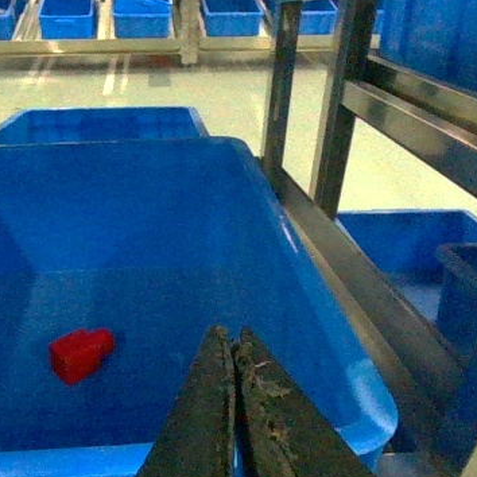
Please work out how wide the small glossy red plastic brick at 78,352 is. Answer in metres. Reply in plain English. Side to side, the width of the small glossy red plastic brick at 78,352 is about 0.043 m.
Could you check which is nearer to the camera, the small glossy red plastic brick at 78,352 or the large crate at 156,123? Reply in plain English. Depth-wise, of the small glossy red plastic brick at 78,352 and the large crate at 156,123, the nearer is the small glossy red plastic brick.
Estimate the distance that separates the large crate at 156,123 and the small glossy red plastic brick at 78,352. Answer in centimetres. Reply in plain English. The Euclidean distance from the large crate at 156,123 to the small glossy red plastic brick at 78,352 measures 62.2 cm.
